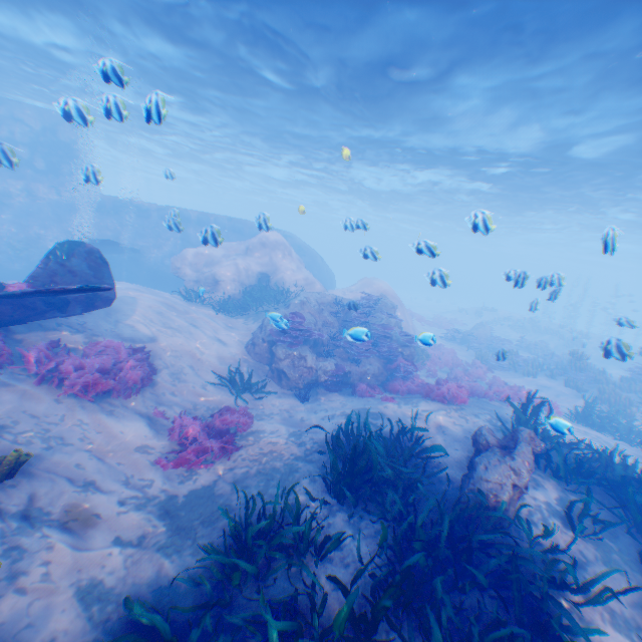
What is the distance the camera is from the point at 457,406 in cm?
1039

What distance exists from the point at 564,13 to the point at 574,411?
13.9m

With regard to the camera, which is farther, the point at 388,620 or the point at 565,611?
the point at 565,611

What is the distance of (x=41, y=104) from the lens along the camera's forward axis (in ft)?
84.1

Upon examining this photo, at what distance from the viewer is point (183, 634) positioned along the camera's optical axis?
4090 mm

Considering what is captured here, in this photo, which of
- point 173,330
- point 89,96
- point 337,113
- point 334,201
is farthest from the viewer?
point 334,201

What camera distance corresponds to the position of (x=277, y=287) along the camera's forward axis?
60.1 ft

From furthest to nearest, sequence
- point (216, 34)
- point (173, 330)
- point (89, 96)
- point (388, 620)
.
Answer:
point (89, 96)
point (216, 34)
point (173, 330)
point (388, 620)

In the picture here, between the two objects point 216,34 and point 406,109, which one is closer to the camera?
point 216,34

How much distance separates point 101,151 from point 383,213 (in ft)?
128

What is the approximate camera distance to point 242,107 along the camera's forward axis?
19.2 metres

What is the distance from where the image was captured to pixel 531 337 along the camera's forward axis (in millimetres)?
32812

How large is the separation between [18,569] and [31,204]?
23.2 metres

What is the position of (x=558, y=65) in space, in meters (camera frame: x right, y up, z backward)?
(8.13, 8.75, -11.00)

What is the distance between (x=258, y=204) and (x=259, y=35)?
2280 inches

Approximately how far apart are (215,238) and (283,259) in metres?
12.1

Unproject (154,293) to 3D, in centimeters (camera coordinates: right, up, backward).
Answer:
(-763, 127, -1476)

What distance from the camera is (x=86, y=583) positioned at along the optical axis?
4324 millimetres

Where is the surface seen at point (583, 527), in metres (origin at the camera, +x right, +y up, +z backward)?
(5.10, -4.01, -6.24)

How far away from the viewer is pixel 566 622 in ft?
15.3

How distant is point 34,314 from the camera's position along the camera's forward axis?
755cm

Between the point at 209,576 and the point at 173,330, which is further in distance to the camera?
the point at 173,330

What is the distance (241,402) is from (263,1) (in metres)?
13.2
